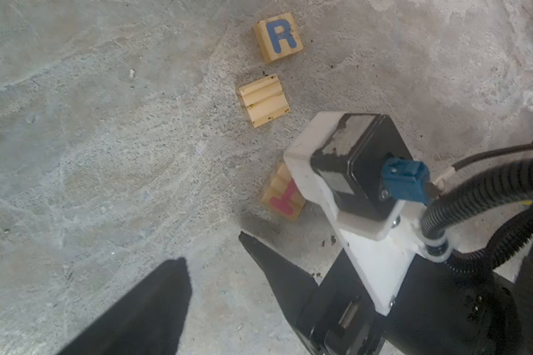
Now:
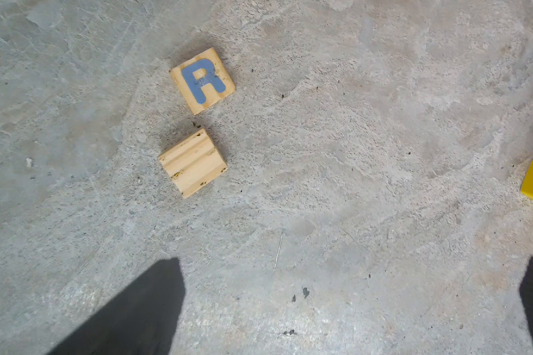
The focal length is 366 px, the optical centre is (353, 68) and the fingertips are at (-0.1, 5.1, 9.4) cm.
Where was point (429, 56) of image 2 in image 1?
[439, 62]
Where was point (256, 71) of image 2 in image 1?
[314, 42]
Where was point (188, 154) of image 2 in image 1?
[263, 91]
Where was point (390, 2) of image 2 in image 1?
[414, 14]
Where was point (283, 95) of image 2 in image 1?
[332, 66]
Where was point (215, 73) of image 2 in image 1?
[290, 32]
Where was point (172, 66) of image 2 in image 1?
[257, 20]
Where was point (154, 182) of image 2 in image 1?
[226, 114]
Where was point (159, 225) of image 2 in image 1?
[224, 151]
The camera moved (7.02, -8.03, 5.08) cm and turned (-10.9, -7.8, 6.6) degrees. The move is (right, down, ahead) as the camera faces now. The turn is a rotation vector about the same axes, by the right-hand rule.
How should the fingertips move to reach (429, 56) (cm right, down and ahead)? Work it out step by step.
Match in image 1: (439, 62)
Lens distortion: small
Without the rotation = (439, 62) rotated by (10.9, 7.8, -6.6) degrees = (491, -24)
Shift in y = -24 - 56 = -80 px
Pixels from centre = -24 - 68 = -92 px
Depth = (focal length * move down - pixels from centre * move ahead) / shift = (366 * (-8.03) - (-92) * 5.08) / (-80) = (-2938.98 - (-467.36)) / (-80) = -2471.62 / (-80) = 30.9 cm
Right of the camera = (x - centre x) * depth / focal length = (429 - 353) * 30.9 / 366 = 6.4 cm
Down from the camera = (y - centre y) * depth / focal length = (56 - 68) * 30.9 / 366 = -1.0 cm
From the fingertips = (right, down, depth) - fingertips = (6.4, -1.0, 30.9) - (-0.1, 5.1, 9.4) = (6.5, -6.1, 21.5) cm
Between the fingers? no
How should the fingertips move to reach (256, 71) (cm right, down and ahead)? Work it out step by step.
Match in image 1: (314, 42)
Lens distortion: small
Without the rotation = (314, 42) rotated by (10.9, 7.8, -6.6) degrees = (357, -27)
Shift in x = 357 - 256 = 101 px
Pixels from centre = 357 - 353 = 4 px
Depth = (focal length * move right - pixels from centre * move ahead) / shift = (366 * 7.02 - 4 * 5.08) / 101 = (2569.32 - 20.32) / 101 = 2549 / 101 = 25.2 cm
Right of the camera = (x - centre x) * depth / focal length = (256 - 353) * 25.2 / 366 = -6.7 cm
Down from the camera = (y - centre y) * depth / focal length = (71 - 68) * 25.2 / 366 = 0.2 cm
From the fingertips = (right, down, depth) - fingertips = (-6.7, 0.2, 25.2) - (-0.1, 5.1, 9.4) = (-6.6, -4.9, 15.8) cm
Between the fingers? no
